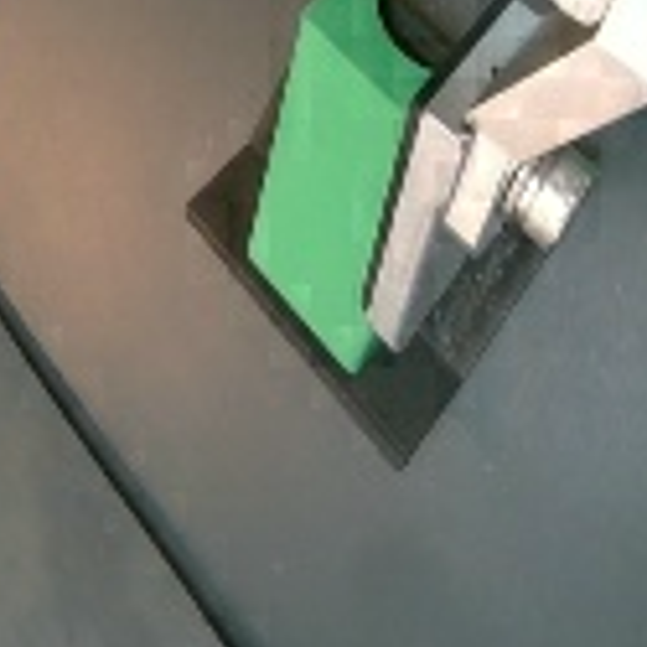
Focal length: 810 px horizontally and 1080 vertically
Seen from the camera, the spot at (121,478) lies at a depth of 41 centimetres.
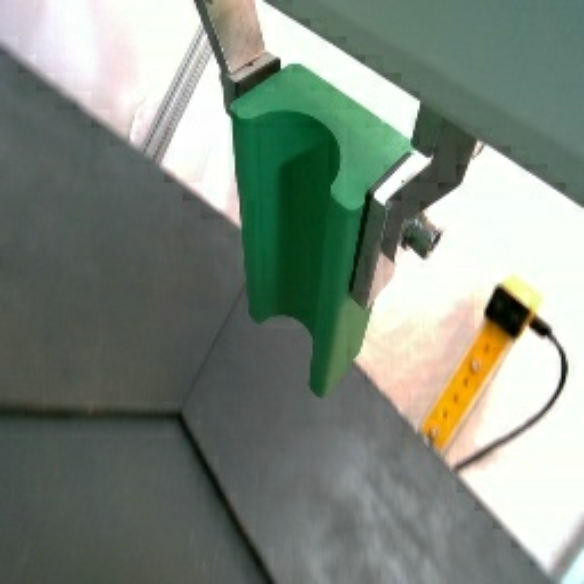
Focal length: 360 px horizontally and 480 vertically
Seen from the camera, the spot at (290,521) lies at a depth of 34 centimetres.
